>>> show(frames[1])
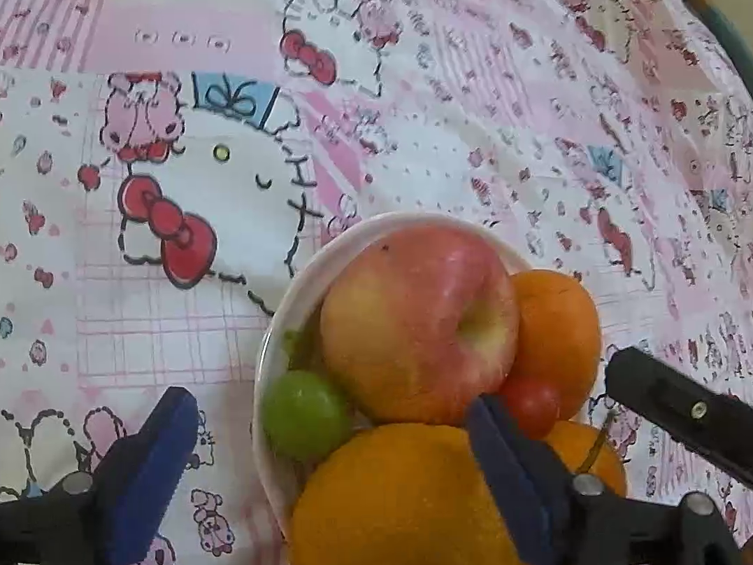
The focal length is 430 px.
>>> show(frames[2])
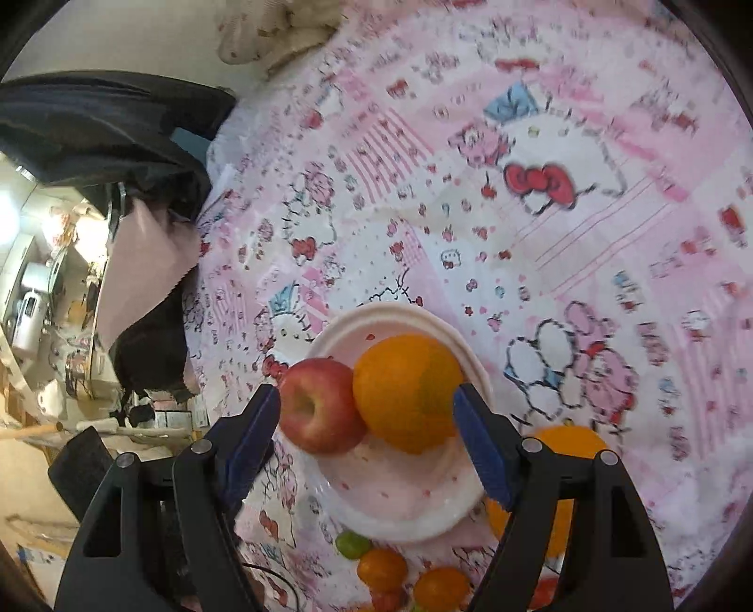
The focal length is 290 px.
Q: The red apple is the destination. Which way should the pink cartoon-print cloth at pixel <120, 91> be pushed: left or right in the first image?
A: Right.
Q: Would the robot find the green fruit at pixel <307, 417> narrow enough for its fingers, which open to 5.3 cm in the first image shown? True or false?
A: True.
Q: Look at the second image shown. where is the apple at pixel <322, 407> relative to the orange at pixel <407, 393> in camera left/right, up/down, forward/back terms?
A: 5.6 cm to the left, then 2.2 cm down, then 3.9 cm forward.
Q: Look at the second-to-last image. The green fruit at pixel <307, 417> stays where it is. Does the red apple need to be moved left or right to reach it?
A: Left.
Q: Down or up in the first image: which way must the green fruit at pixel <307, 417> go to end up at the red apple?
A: Up.
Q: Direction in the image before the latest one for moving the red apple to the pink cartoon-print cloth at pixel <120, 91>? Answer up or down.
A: Up.
